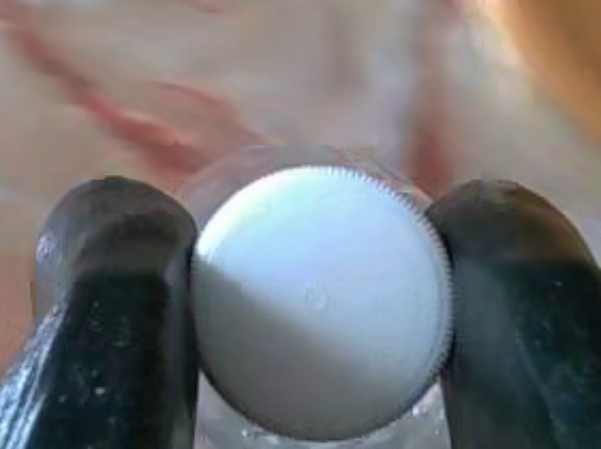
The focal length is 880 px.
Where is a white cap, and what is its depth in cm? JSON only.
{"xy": [319, 298], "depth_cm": 8.5}
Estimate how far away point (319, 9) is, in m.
0.239
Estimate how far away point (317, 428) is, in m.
0.083
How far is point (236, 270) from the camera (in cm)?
8.5
